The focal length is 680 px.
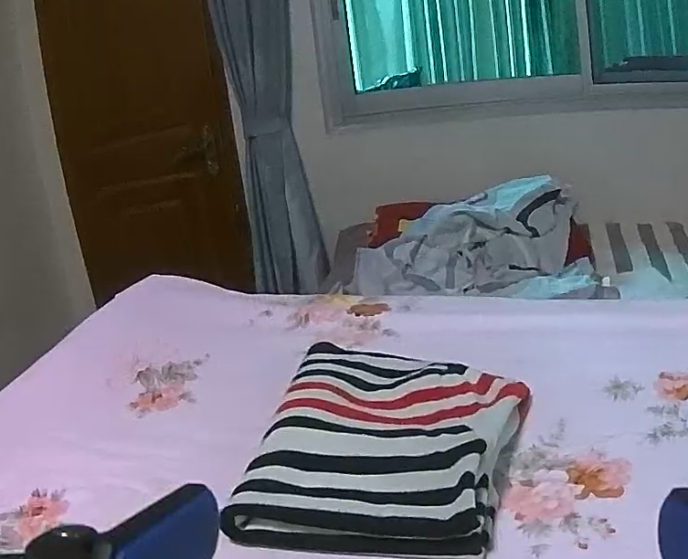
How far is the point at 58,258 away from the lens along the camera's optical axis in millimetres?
2691

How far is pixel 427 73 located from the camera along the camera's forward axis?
2257 millimetres

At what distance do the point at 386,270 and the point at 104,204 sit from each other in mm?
1427

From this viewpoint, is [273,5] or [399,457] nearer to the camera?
[399,457]

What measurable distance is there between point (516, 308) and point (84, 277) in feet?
7.422

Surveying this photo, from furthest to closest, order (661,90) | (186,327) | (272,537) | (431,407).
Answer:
(661,90)
(186,327)
(431,407)
(272,537)

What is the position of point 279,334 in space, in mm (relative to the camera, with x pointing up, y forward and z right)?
(-73, 905, -87)

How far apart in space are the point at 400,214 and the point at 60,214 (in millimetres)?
1481

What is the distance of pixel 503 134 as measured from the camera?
2.115 metres

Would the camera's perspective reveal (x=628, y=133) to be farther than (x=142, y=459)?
Yes

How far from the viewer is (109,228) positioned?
2604 mm

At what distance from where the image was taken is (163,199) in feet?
8.126

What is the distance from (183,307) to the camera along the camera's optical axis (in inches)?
39.80

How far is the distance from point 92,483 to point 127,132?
2038 mm

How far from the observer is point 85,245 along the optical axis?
2.666 metres

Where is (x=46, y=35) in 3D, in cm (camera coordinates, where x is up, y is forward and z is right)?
(97.5, 240.2, -120.9)

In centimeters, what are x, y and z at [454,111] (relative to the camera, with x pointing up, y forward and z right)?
(55.1, 215.4, 34.9)

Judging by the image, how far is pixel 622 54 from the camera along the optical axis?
2.031 m

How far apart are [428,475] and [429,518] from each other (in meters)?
0.049

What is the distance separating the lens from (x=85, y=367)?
0.870 m

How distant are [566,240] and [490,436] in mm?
1288

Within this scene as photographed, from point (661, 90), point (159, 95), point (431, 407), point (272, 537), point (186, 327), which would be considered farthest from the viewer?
point (159, 95)
